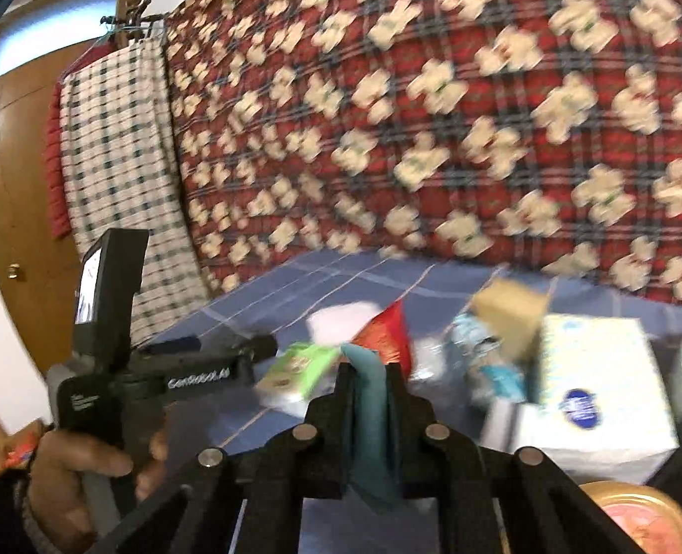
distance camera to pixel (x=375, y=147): 42 cm
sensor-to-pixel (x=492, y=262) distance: 40 cm
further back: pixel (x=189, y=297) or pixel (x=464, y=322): Pixel (x=189, y=297)
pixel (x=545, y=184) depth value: 29 cm
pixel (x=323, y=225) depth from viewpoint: 61 cm
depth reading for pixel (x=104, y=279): 13 cm
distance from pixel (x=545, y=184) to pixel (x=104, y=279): 42 cm
